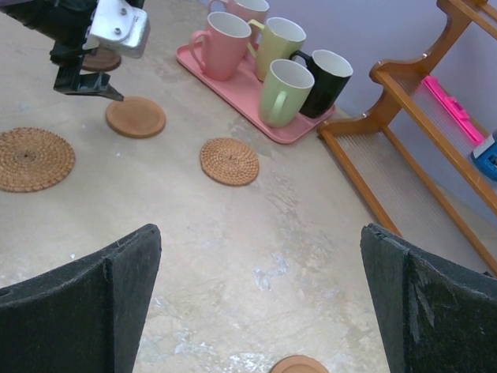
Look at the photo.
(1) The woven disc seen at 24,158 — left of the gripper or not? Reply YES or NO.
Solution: YES.
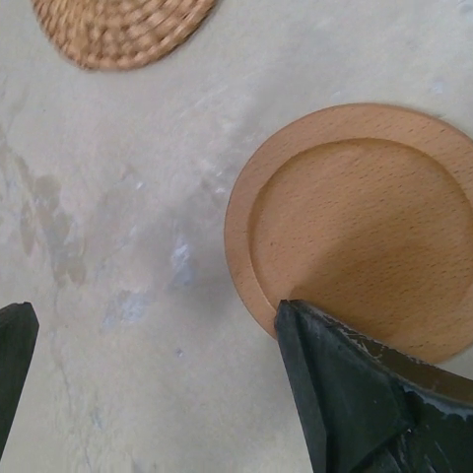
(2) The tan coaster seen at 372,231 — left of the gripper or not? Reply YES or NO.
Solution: NO.
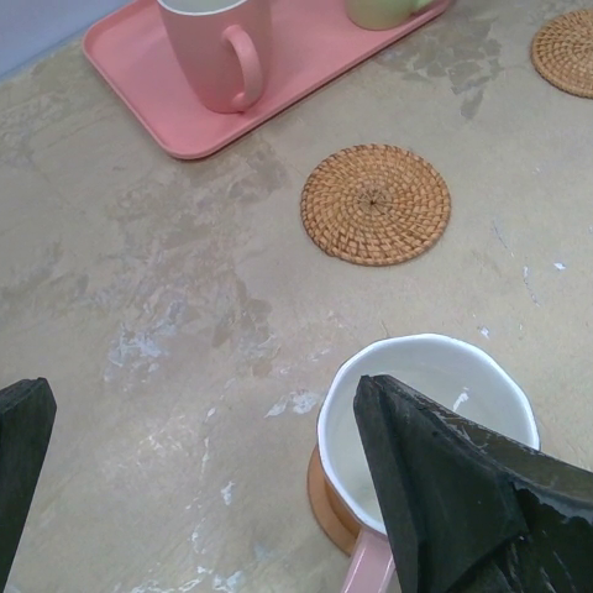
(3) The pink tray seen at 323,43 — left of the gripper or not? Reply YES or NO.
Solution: NO.
